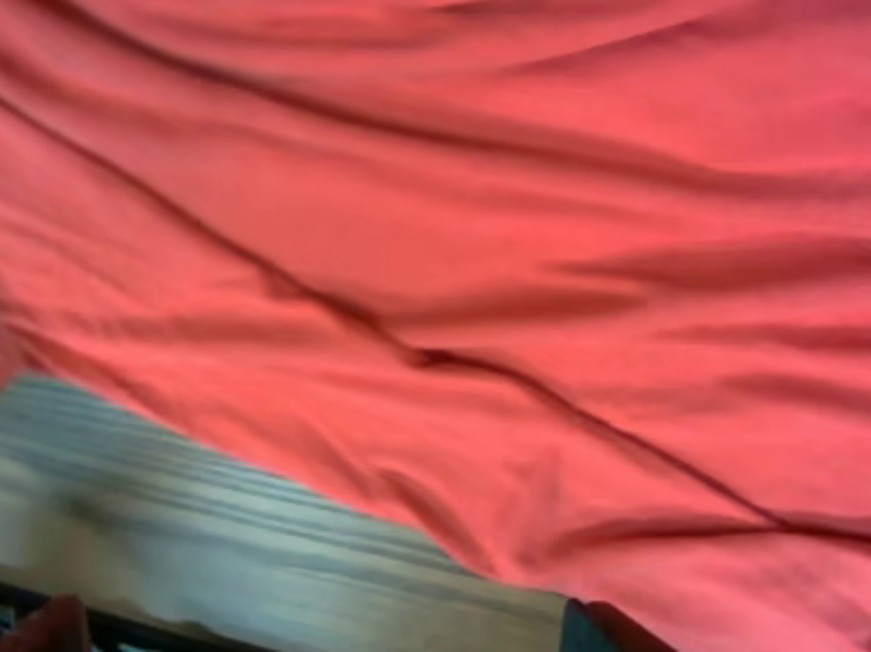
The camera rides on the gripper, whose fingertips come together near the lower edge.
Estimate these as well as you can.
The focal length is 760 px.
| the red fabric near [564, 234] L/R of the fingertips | right |
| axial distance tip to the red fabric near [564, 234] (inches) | 7.6 |
